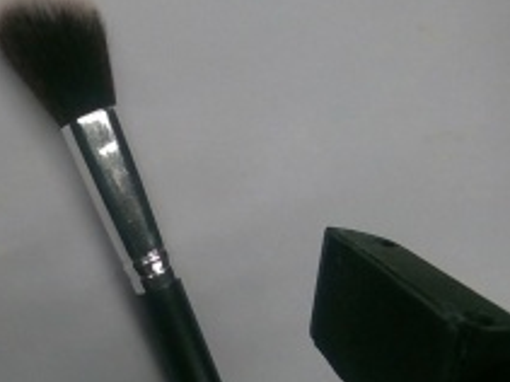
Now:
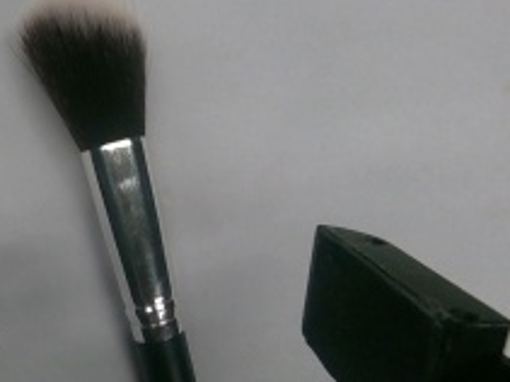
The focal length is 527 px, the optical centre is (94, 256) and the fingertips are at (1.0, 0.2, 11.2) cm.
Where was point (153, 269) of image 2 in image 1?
[144, 223]
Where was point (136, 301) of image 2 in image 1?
[132, 255]
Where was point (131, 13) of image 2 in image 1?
out of view
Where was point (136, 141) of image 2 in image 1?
[110, 110]
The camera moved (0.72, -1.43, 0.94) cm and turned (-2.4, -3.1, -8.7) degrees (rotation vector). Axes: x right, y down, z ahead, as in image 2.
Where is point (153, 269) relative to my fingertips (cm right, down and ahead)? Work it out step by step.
In image 1: (144, 223)
Lens distortion: small
Without the rotation = (144, 223) rotated by (2.4, 3.1, 8.7) degrees = (179, 211)
Disparity in y = 211 − 269 = -58 px
Pixels from centre = 211 − 256 = -45 px
Depth = (focal length × move down − pixels from centre × move ahead) / disparity = (527 × (-1.43) − (-45) × 0.94) / (-58) = (-753.61 − (-42.3)) / (-58) = -711.31 / (-58) = 12.3 cm
Right of the camera = (x − centre x) × depth / focal length = (153 − 94) × 12.3 / 527 = 1.4 cm
Down from the camera = (y − centre y) × depth / focal length = (269 − 256) × 12.3 / 527 = 0.3 cm
From the fingertips = (right, down, depth) − fingertips = (1.4, 0.3, 12.3) − (1.0, 0.2, 11.2) = (0.4, 0.1, 1.1) cm
Would closing now pinch that exact spot? maybe
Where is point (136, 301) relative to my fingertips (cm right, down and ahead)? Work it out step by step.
In image 1: (132, 255)
Lens distortion: small
Without the rotation = (132, 255) rotated by (2.4, 3.1, 8.7) degrees = (162, 241)
Disparity in y = 241 − 301 = -60 px
Pixels from centre = 241 − 256 = -15 px
Depth = (focal length × move down − pixels from centre × move ahead) / disparity = (527 × (-1.43) − (-15) × 0.94) / (-60) = (-753.61 − (-14.1)) / (-60) = -739.51 / (-60) = 12.3 cm
Right of the camera = (x − centre x) × depth / focal length = (136 − 94) × 12.3 / 527 = 1.0 cm
Down from the camera = (y − centre y) × depth / focal length = (301 − 256) × 12.3 / 527 = 1.1 cm
From the fingertips = (right, down, depth) − fingertips = (1.0, 1.1, 12.3) − (1.0, 0.2, 11.2) = (0.0, 0.9, 1.1) cm
Would closing now pinch that exact spot? maybe
